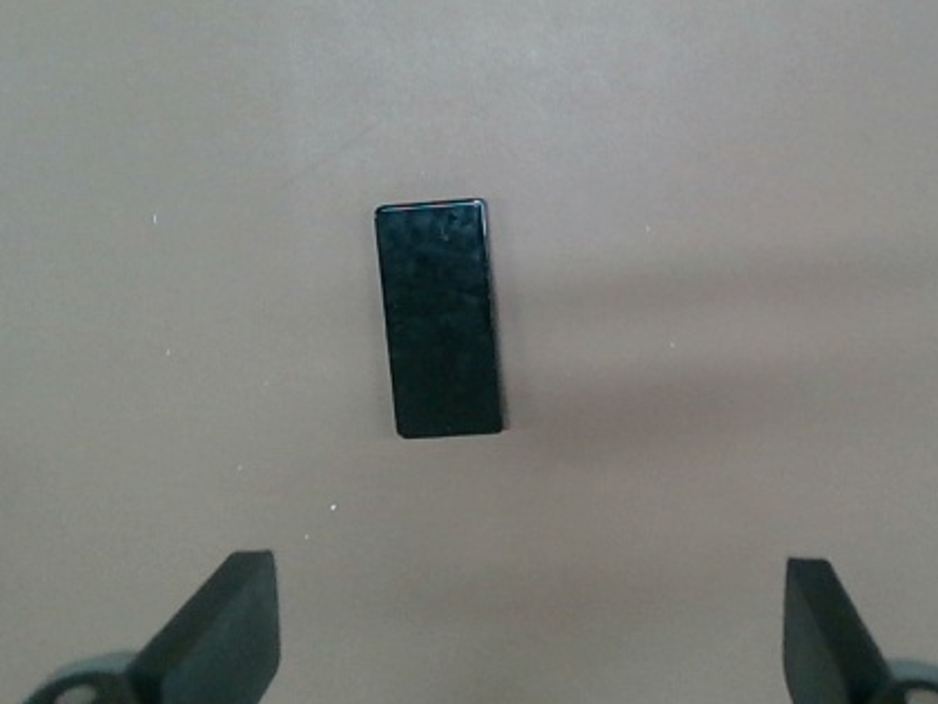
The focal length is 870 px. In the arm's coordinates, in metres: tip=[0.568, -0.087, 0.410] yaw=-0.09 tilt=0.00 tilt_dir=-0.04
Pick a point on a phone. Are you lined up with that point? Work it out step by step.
Phone: pixel (435, 261)
Going straight down, the gripper lands at: (571, 282)
Offset right in the image ≈ -0.088 m
Offset up in the image ≈ 0.016 m
Image right, in the arm's axes = (cos(yaw), sin(yaw)) = (cos(-0.09), sin(-0.09)) = (0.996, -0.090)
Image up, in the arm's axes = (-sin(yaw), cos(yaw)) = (0.090, 0.996)
Move = offset right × image right + offset up × image up = -0.088 × (0.996, -0.090) + 0.016 × (0.090, 0.996) = (-0.086, 0.024) m
Target = tip + move = (0.568, -0.087) + (-0.086, 0.024) = (0.482, -0.063) m
Length of the move = √((-0.086)² + 0.024²) = 0.089 m
Lined up (within 0.02 m)? 0.089 ≥ 0.02, so no
